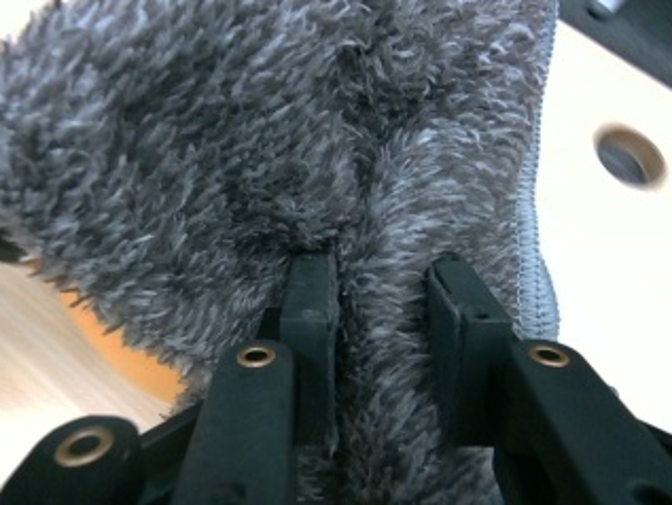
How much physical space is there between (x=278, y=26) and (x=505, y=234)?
0.07 m

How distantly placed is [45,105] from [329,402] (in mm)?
65

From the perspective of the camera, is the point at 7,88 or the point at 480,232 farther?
the point at 480,232

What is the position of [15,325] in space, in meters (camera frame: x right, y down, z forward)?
(-0.144, 0.033, 0.206)

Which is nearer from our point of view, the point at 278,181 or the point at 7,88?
the point at 7,88

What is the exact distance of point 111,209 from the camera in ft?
0.25

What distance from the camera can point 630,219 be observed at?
0.28 meters

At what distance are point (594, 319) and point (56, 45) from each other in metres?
0.27

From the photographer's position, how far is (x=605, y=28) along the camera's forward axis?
4.340 ft

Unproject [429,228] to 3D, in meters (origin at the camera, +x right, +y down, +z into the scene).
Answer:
(0.019, -0.005, 0.095)

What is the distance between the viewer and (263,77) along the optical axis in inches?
3.22

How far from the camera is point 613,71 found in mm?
338

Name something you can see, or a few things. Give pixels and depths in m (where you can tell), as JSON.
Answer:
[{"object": "grey fuzzy cloth", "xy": [238, 147], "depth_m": 0.085}, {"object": "orange plush", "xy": [115, 355]}]

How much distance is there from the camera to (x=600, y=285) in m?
0.26

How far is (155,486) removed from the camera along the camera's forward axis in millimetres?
62

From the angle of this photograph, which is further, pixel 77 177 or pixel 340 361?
pixel 340 361

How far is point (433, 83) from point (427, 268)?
1.52 inches

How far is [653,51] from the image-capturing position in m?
1.31
